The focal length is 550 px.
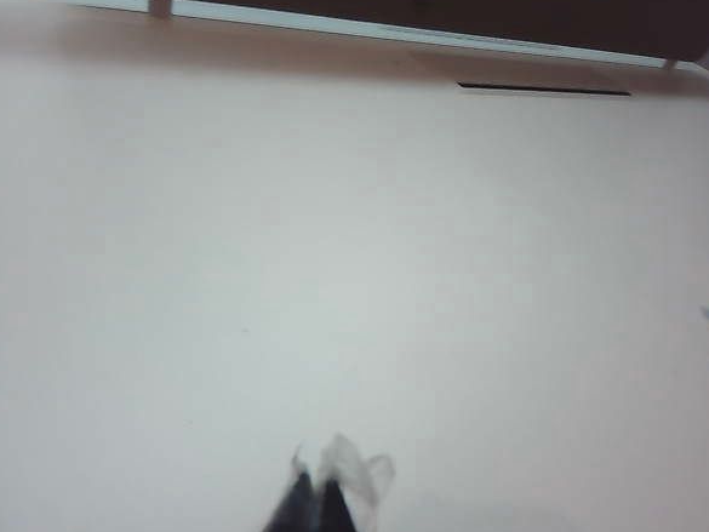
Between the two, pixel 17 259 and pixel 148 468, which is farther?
pixel 17 259

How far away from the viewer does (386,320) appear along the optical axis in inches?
12.41

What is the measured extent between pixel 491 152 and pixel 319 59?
21.5cm

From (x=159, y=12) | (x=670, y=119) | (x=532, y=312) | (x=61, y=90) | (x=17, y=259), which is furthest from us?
(x=670, y=119)

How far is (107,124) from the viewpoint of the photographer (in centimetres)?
39.5

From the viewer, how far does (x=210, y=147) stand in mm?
409

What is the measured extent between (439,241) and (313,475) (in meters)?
0.210

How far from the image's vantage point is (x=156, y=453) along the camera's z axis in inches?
8.69

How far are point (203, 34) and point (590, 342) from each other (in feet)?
1.547

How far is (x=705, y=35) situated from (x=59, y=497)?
1.323 m

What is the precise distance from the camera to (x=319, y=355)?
11.12 inches

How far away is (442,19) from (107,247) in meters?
0.609

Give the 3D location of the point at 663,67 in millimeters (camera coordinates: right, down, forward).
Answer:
(614, -395, 1091)

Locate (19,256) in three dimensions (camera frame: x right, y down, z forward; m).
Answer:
(-0.167, -0.005, 0.281)

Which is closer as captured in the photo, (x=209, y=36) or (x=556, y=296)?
(x=556, y=296)

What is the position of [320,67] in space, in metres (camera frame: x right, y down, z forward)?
(-0.036, -0.211, 0.590)

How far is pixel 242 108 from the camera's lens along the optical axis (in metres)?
0.470

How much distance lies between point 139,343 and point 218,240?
0.090 m

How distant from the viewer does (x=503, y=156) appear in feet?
1.777

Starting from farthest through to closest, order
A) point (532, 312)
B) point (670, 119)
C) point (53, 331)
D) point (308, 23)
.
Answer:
point (670, 119), point (308, 23), point (532, 312), point (53, 331)

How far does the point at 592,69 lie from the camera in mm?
912

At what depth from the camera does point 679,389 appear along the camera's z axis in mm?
338

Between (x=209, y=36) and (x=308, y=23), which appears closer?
(x=209, y=36)
